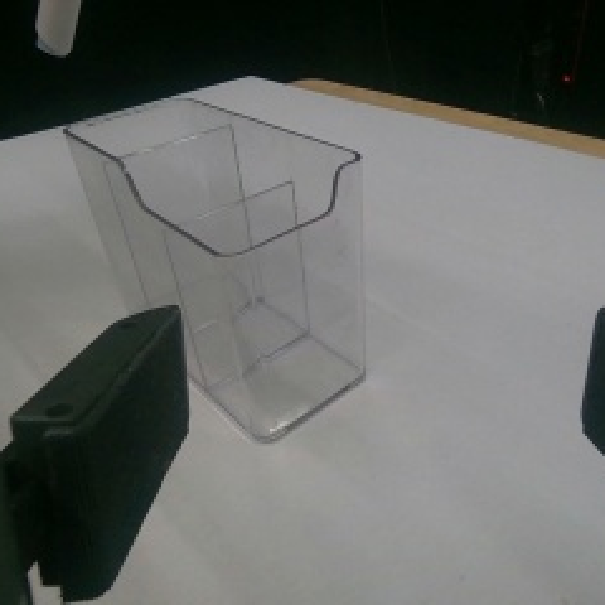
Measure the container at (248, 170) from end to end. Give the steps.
True size ≈ 15.2 cm
Edges: (197, 101), (307, 418)
Apparent size = √((307 - 197)² + (418 - 101)²) = 336 px
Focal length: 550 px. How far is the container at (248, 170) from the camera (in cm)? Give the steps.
Depth = focal length × true size / apparent size = 550 × 15.2 / 336 = 24.9 cm
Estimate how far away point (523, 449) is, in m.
0.206
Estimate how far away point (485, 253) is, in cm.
32.6
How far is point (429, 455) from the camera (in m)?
0.207
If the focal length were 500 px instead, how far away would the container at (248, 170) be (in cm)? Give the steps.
Depth = focal length × true size / apparent size = 500 × 15.2 / 336 = 22.6 cm
